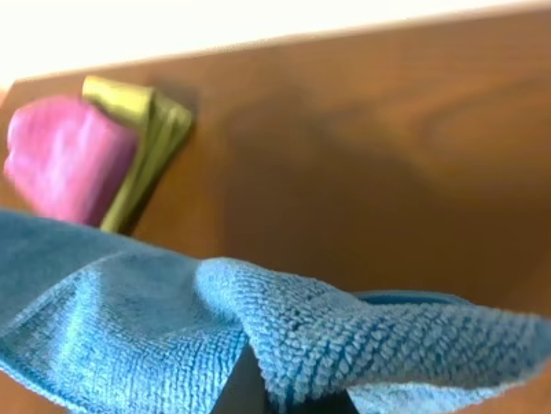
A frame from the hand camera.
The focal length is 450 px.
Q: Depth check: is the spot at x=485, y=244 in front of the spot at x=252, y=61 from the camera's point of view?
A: yes
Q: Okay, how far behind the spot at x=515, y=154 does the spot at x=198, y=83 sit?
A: Relative to the spot at x=515, y=154, the spot at x=198, y=83 is further back by 22.2 centimeters.
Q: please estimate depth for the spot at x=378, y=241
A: In camera coordinates, the spot at x=378, y=241 has a depth of 31.1 centimeters.
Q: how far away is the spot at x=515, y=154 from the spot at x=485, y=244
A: The direct distance between the spot at x=485, y=244 and the spot at x=515, y=154 works out to 6.2 centimeters.
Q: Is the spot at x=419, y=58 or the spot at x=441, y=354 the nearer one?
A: Looking at the spot at x=419, y=58 and the spot at x=441, y=354, the camera sits closer to the spot at x=441, y=354.
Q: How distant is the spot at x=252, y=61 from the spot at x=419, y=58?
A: Taking depth into account, the spot at x=419, y=58 and the spot at x=252, y=61 are 18.5 centimeters apart.
